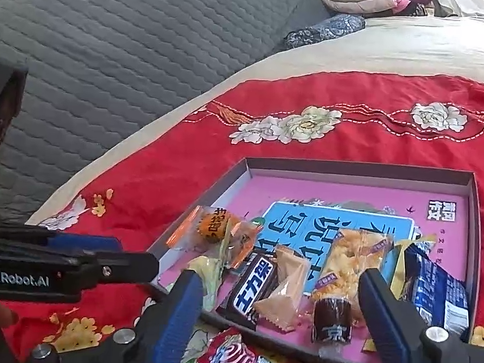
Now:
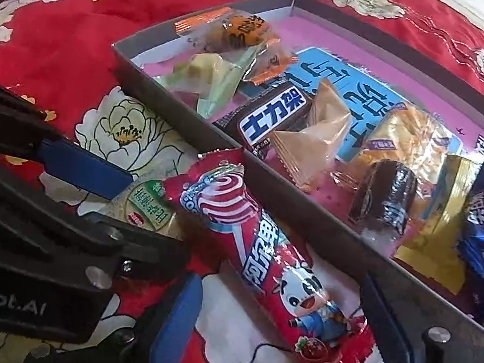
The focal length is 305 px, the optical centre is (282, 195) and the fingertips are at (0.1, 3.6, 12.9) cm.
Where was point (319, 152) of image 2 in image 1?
[287, 304]
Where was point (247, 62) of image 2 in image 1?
[224, 254]
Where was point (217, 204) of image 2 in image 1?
out of view
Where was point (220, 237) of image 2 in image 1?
out of view
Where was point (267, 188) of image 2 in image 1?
[260, 342]
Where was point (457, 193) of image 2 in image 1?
[395, 285]
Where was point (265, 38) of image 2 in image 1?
[229, 228]
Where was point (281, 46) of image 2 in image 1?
[246, 224]
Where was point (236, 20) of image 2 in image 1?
[205, 221]
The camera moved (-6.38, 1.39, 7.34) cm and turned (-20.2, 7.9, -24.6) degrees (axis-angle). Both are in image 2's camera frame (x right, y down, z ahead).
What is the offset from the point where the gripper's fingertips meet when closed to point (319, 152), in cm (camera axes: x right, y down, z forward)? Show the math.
In image 1: (287, 304)
Lens distortion: small
With the camera's turn undone = (287, 304) rotated by (20.2, -7.9, 24.6) degrees = (225, 180)
Shift in x = 225 - 319 = -94 px
Pixels from centre = 225 - 282 = -57 px
Depth = (focal length * move right - pixels from centre * move ahead) / shift = (305 * (-6.38) - (-57) * 7.34) / (-94) = (-1945.9 - (-418.38)) / (-94) = -1527.52 / (-94) = 16.3 cm
Right of the camera = (x - centre x) * depth / focal length = (319 - 282) * 16.3 / 305 = 2.0 cm
Down from the camera = (y - centre y) * depth / focal length = (152 - 195) * 16.3 / 305 = -2.3 cm
From the fingertips = (right, down, depth) - fingertips = (2.0, -2.3, 16.3) - (0.1, 3.6, 12.9) = (1.9, -5.9, 3.4) cm
Between the fingers? no
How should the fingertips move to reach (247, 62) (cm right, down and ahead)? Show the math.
In image 1: (224, 254)
Lens distortion: significant, but it mostly cancels in the depth
With the camera's turn undone = (224, 254) rotated by (20.2, -7.9, 24.6) degrees = (182, 108)
Shift in x = 182 - 247 = -65 px
Pixels from centre = 182 - 282 = -100 px
Depth = (focal length * move right - pixels from centre * move ahead) / shift = (305 * (-6.38) - (-100) * 7.34) / (-65) = (-1945.9 - (-734)) / (-65) = -1211.9 / (-65) = 18.6 cm
Right of the camera ≈ -2.4 cm
Down from the camera ≈ -8.7 cm
From the fingertips = (right, down, depth) - fingertips = (-2.4, -8.7, 18.6) - (0.1, 3.6, 12.9) = (-2.5, -12.3, 5.7) cm
Between the fingers? no
